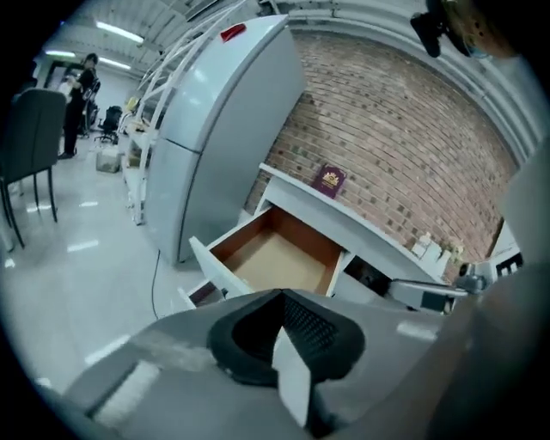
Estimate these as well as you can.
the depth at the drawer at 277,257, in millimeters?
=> 411
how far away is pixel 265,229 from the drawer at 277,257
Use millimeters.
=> 118
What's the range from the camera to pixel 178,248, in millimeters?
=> 608
